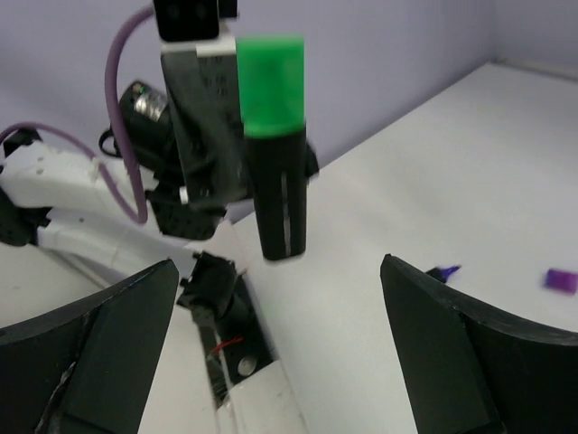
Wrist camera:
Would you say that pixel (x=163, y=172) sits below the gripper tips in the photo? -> nope
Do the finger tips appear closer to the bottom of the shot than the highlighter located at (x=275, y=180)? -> yep
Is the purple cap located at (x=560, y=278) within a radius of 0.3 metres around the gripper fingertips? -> nope
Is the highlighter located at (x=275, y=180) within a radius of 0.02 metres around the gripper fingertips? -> nope
